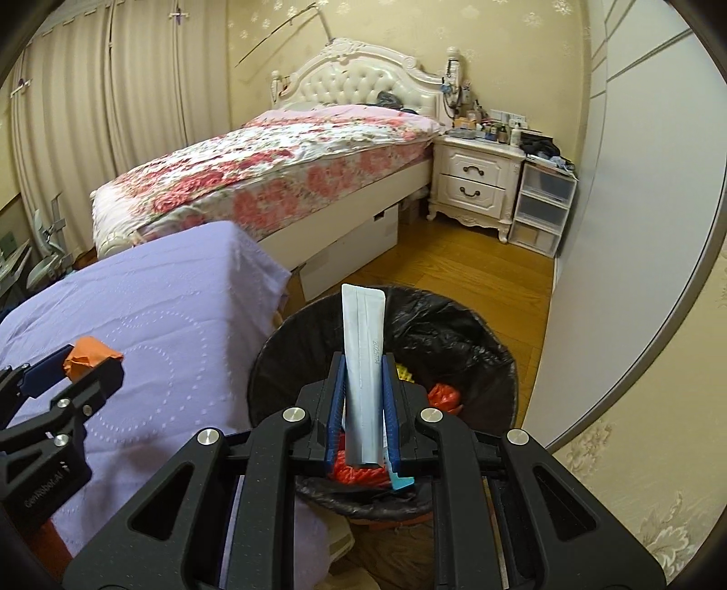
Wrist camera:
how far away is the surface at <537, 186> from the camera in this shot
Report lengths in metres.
1.304

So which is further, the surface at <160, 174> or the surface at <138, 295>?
surface at <160, 174>

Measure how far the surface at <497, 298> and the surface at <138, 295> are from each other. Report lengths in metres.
1.289

